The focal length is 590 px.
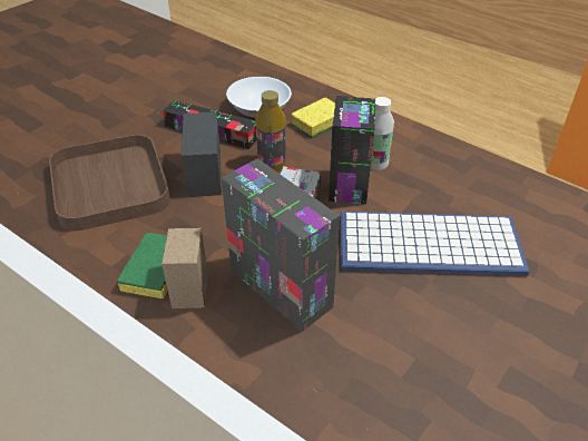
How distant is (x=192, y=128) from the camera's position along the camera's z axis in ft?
3.494

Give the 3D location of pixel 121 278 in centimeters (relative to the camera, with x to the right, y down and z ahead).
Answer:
(-25.4, 8.7, 90.2)

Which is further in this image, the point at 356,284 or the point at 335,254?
the point at 356,284

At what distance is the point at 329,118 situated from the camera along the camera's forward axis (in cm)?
120.6

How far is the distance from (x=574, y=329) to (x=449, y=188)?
1.137ft

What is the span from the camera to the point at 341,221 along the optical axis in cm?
100.9

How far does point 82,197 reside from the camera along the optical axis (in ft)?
3.505

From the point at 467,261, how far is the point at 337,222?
0.284 metres

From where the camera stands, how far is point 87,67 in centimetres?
140.4

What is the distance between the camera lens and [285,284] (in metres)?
0.824

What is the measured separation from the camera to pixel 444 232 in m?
0.982

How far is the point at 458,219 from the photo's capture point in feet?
3.292

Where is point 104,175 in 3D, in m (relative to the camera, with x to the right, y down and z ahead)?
(-0.345, -0.082, 1.113)

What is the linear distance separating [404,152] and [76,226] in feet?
2.032

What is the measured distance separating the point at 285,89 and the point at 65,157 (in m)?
0.459

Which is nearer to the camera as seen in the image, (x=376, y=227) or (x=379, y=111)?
(x=376, y=227)

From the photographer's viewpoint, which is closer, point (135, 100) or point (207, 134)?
point (207, 134)

